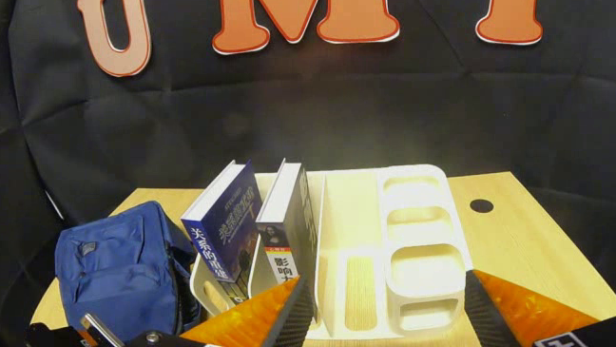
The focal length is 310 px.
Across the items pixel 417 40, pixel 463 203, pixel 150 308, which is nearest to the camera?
pixel 150 308

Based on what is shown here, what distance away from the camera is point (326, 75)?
562mm

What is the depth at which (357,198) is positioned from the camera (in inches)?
18.97

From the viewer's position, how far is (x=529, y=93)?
0.521m

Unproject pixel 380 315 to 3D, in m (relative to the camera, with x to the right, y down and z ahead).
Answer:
(0.096, 0.242, 0.403)

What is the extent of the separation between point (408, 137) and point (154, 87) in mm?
593

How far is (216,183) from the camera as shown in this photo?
0.396 m

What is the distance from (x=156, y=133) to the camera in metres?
0.684

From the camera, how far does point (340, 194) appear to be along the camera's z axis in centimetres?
48.3

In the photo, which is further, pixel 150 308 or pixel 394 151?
pixel 394 151

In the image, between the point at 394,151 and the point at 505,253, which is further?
the point at 394,151

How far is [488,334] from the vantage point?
94mm

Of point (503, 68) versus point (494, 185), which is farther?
point (494, 185)

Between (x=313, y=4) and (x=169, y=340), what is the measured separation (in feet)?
1.816

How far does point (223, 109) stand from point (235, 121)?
0.127ft

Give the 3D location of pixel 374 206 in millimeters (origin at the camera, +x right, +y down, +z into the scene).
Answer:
(105, 62, 485)

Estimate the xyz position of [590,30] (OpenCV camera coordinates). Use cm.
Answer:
(61.0, -35.8, 38.1)

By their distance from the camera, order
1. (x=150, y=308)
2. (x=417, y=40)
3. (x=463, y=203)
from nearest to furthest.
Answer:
1. (x=150, y=308)
2. (x=417, y=40)
3. (x=463, y=203)

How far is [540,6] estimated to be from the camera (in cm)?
38.4

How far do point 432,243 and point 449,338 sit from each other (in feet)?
0.590

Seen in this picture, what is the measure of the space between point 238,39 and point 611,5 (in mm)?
852

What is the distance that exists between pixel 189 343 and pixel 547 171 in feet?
2.947

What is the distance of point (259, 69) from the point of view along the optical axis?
0.568 m
